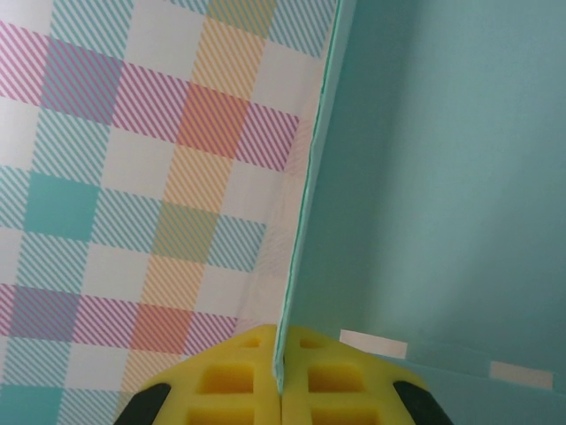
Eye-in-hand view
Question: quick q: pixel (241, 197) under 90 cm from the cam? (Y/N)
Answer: Y

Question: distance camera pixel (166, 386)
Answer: 6.3 cm

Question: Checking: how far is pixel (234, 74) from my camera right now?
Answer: 49.0 cm

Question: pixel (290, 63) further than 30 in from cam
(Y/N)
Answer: N

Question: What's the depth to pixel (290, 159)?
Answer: 51.2 cm

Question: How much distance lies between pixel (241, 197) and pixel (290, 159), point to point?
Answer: 9.7 cm

